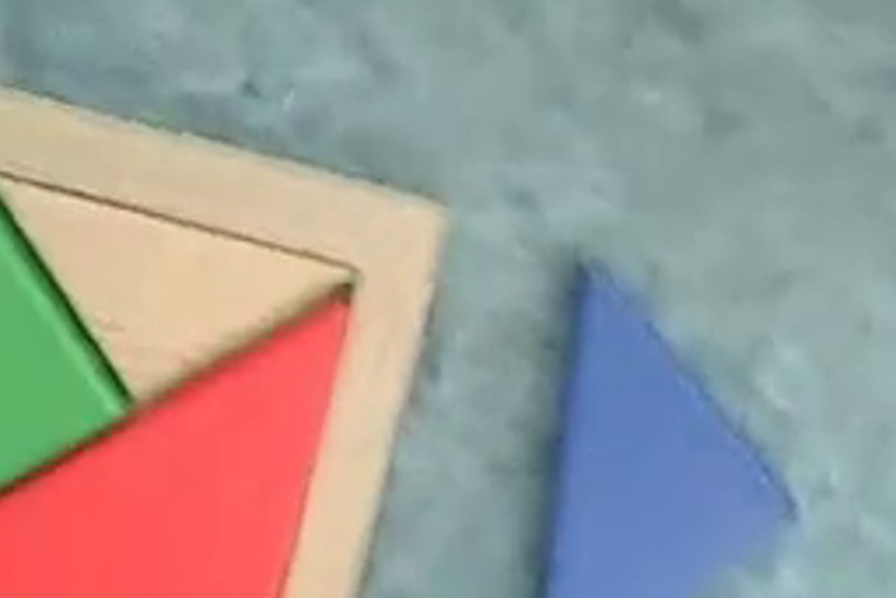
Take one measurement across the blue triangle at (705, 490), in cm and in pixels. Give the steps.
True size ≈ 3.3 cm
Edge pixels: (559, 475), (789, 499)
Apparent size = √((789 - 559)² + (499 - 475)²) = 231 px
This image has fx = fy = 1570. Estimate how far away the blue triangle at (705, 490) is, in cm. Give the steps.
Depth = focal length × true size / apparent size = 1570 × 3.3 / 231 = 22.4 cm
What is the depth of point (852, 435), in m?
0.221
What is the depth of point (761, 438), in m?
0.221
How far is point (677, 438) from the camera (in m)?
0.209
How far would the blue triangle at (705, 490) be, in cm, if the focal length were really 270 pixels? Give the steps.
Depth = focal length × true size / apparent size = 270 × 3.3 / 231 = 3.9 cm
